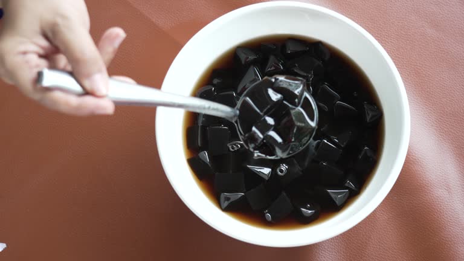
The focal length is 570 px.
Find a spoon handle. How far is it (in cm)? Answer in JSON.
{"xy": [136, 94], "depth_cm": 32.3}
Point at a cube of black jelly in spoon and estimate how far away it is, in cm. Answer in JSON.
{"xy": [264, 95], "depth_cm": 39.5}
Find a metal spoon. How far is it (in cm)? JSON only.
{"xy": [213, 107], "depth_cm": 38.0}
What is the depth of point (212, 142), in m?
0.429
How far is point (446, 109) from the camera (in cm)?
46.3
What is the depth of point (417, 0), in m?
0.477
